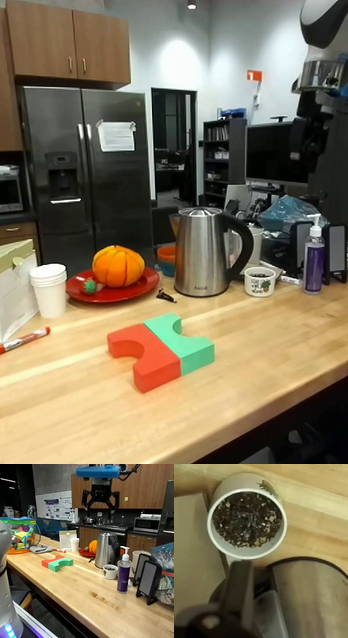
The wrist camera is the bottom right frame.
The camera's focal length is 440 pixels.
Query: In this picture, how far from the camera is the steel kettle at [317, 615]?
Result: 18.2 inches
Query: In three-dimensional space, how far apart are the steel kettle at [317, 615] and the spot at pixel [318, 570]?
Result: 2.9 inches
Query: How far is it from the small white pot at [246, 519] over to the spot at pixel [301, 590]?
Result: 4.1 inches
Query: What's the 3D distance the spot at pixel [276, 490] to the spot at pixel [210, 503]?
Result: 2.9 inches
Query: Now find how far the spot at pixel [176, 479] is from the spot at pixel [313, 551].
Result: 7.1 inches
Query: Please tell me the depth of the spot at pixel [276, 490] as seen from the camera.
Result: 19.1 inches
